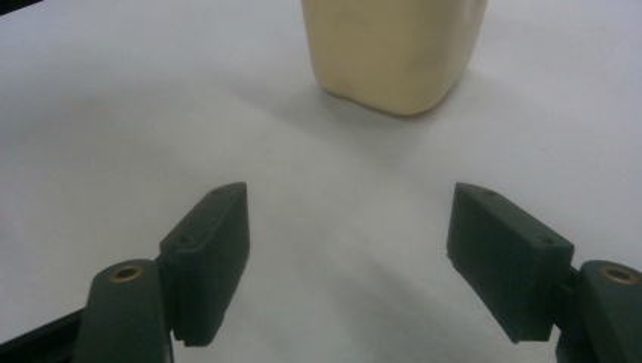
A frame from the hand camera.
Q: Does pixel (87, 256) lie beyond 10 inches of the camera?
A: No
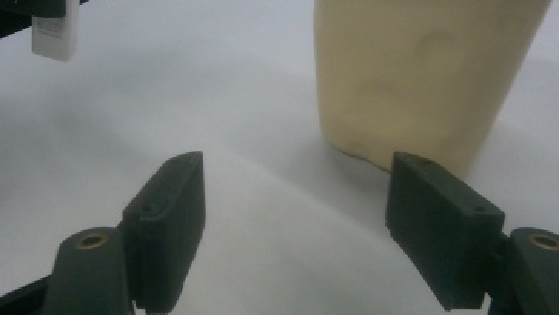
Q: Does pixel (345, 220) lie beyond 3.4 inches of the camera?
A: Yes
